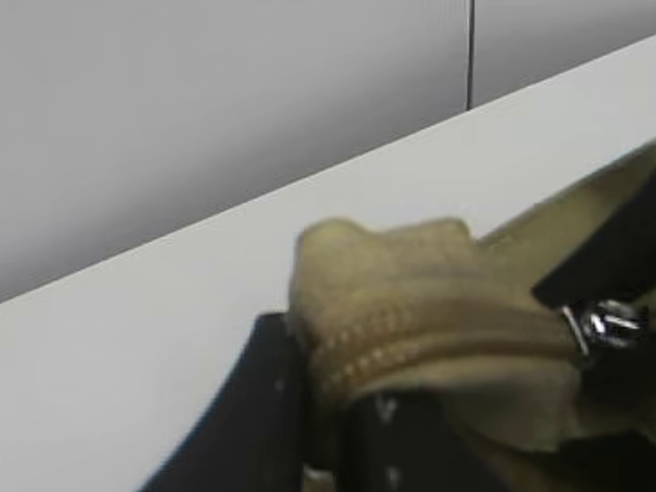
Is the camera more than 4 centimeters away from point (446, 474)? yes
Is the camera more than 30 centimeters away from point (381, 8)? yes
Is the camera more than 70 centimeters away from point (67, 270)? no
